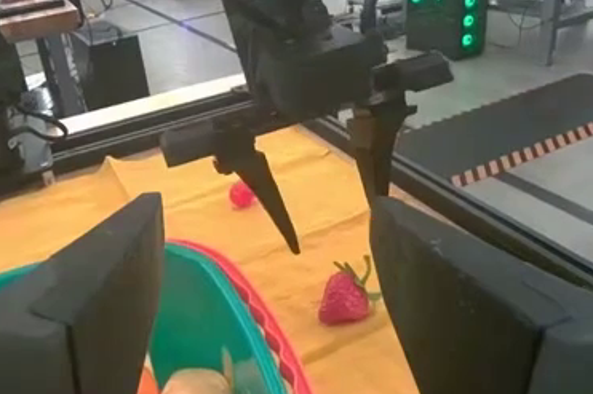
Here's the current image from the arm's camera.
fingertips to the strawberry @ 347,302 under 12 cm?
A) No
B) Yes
A) No
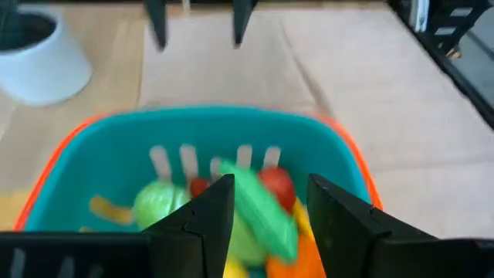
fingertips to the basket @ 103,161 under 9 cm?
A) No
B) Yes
A) No
